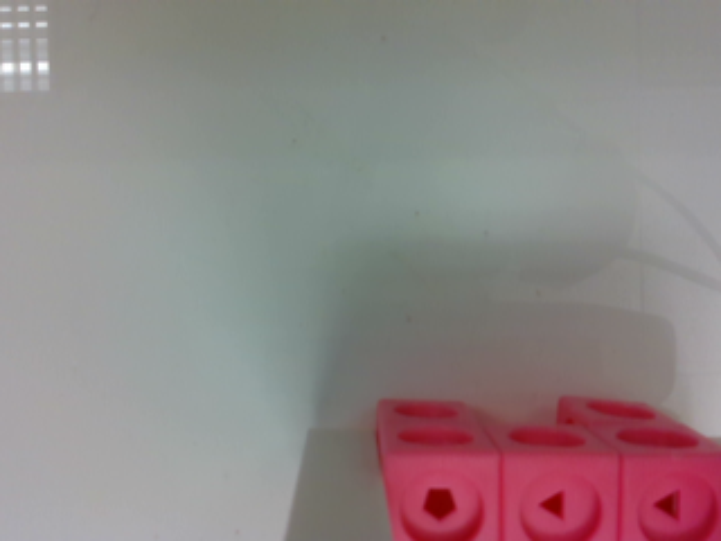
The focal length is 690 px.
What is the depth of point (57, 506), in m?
0.151
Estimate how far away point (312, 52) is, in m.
0.147
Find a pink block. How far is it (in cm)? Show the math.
Location: (440, 458)
Edge pixels: (384, 471), (499, 471)
Apparent span = 499 - 384 = 115 px
True span ≈ 1.9 cm
Depth = focal length · true span / apparent span = 690 · 1.9 / 115 = 11.4 cm
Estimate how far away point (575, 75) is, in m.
0.148
